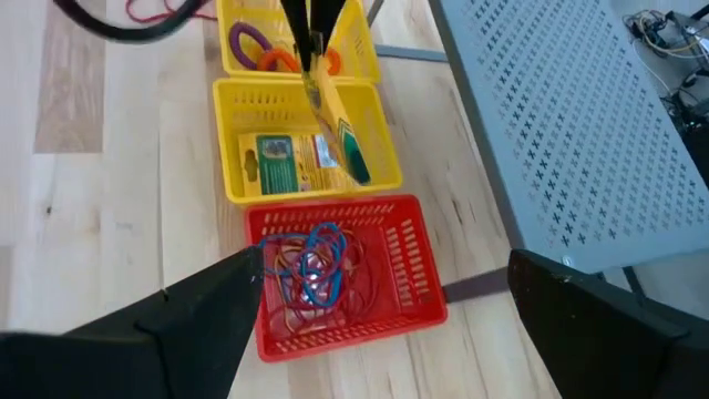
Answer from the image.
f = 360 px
Can you tell how far point (299, 380) is from the camera in inches?
11.5 in
how far apart point (337, 108) and point (88, 374)
[inches]
9.1 in
Could you tell me how far apart point (496, 51) and point (330, 303) really are in inches?
9.7 in
Need the farther of point (337, 108) and point (330, 303) from the camera.
Point (330, 303)
In this picture, how far from the camera is point (230, 34) in inches?
13.9 in
Need depth of point (88, 374) from the camera. [inches]
1.8 in
